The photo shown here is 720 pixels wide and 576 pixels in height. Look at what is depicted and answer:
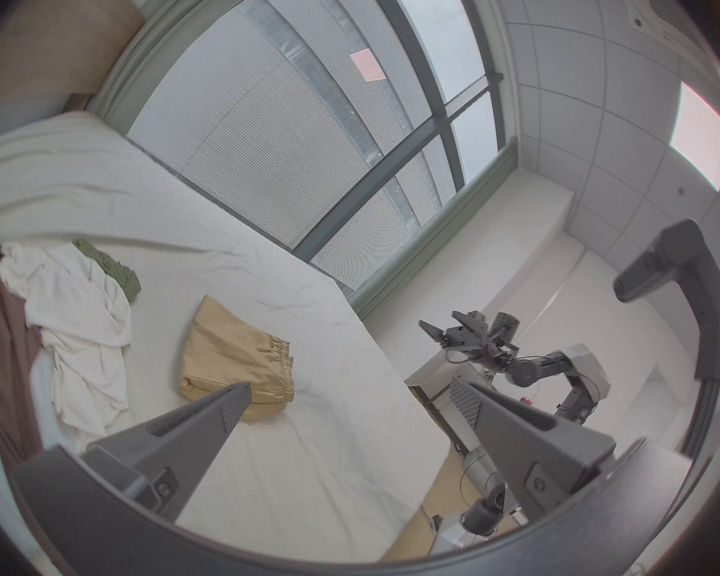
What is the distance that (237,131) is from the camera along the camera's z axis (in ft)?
2.80

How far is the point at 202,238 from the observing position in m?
0.61

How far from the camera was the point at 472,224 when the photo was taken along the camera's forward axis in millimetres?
2152

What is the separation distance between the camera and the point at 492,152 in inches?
77.26

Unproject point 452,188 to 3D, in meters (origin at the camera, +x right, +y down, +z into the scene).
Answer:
(0.972, -1.016, 1.973)

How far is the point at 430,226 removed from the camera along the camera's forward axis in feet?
6.35

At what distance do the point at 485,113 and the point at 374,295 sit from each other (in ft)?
7.30

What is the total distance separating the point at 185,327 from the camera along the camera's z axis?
355 millimetres

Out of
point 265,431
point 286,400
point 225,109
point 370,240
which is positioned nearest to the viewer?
point 265,431

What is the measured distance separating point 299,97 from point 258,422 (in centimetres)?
144.8

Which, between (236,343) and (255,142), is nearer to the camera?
(236,343)

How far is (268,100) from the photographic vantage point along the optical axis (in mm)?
830

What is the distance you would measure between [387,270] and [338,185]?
2.956 ft

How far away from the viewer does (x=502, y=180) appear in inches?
81.20

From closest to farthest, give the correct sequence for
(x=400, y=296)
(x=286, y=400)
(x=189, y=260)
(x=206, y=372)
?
(x=206, y=372) → (x=286, y=400) → (x=189, y=260) → (x=400, y=296)

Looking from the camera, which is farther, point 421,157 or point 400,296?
point 400,296

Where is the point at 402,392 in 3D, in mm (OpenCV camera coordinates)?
(230, 554, 1055)

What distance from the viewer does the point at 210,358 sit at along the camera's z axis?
31.6 cm

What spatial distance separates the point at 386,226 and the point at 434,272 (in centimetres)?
78.4

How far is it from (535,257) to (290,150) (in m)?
2.52

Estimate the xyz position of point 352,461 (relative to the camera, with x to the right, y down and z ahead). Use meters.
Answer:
(-0.013, 0.427, 0.437)

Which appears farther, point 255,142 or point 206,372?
point 255,142

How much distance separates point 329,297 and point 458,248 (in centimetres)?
157.9
